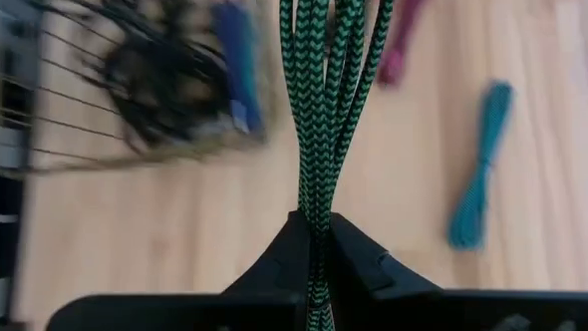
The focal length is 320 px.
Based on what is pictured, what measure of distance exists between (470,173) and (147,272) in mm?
337

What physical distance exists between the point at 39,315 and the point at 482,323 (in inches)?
17.21

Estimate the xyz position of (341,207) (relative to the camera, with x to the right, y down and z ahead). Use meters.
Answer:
(0.046, 0.042, 0.324)

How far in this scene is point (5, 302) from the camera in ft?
1.11

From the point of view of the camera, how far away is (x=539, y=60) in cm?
33.1

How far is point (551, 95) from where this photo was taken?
0.33 metres

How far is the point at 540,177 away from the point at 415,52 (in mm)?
171

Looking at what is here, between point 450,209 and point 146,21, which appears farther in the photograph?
point 146,21

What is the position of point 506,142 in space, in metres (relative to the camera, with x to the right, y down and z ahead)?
(0.207, -0.023, 0.321)

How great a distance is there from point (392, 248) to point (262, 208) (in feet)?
0.43

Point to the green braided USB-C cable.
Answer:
(330, 98)

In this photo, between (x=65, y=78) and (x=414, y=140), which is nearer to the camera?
(x=414, y=140)

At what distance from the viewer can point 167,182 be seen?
34.1 centimetres

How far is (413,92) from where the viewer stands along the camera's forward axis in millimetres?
336

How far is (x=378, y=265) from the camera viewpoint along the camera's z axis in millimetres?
69

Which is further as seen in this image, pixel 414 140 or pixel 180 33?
pixel 180 33

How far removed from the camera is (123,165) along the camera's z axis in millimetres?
348

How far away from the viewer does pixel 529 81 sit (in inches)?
12.94
